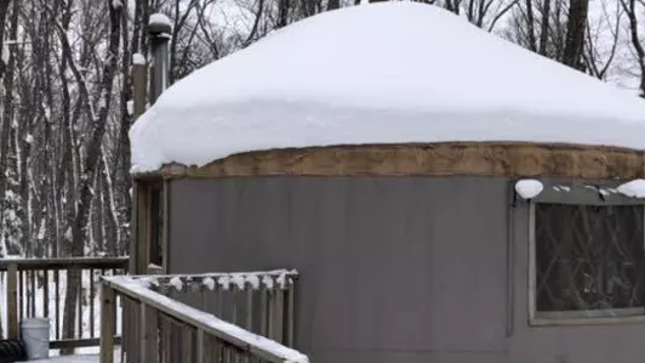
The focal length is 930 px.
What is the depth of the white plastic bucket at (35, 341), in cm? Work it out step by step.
Edge pixels: (35, 317), (35, 360)
Physical size ≈ 37.6 cm
Size in the image = 360 - 317 = 43 px
Distance = focal length · physical size / size in the image = 930 · 37.6 / 43 = 813.2 cm
